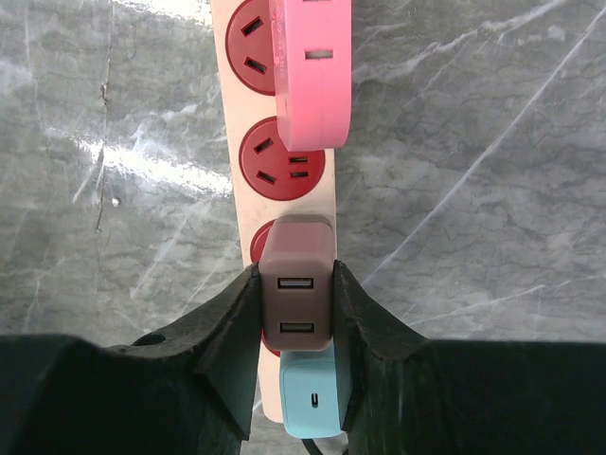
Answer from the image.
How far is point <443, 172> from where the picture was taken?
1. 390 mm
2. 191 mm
2. 191 mm
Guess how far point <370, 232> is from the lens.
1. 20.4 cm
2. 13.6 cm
1. 20.4 cm
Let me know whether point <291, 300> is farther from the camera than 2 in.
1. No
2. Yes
2. Yes
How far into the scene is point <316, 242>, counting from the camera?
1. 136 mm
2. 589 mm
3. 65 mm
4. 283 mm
1. 136 mm
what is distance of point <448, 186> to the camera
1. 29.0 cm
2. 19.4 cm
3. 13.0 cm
2. 19.4 cm
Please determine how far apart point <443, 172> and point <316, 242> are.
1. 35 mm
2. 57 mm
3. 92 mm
3. 92 mm
